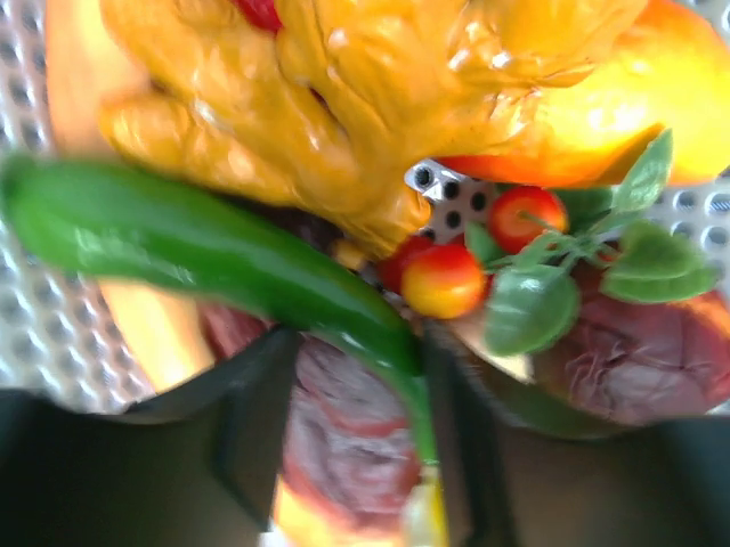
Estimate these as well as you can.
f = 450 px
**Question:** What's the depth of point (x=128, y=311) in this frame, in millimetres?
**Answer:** 131mm from the camera.

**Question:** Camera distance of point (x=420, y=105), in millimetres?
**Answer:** About 99mm from the camera.

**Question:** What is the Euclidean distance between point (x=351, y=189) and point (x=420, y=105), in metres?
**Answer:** approx 0.026m

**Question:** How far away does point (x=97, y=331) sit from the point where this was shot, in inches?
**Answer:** 6.9in or so.

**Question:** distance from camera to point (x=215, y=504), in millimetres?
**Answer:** That's 70mm.

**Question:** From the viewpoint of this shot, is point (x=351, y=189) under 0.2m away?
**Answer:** Yes

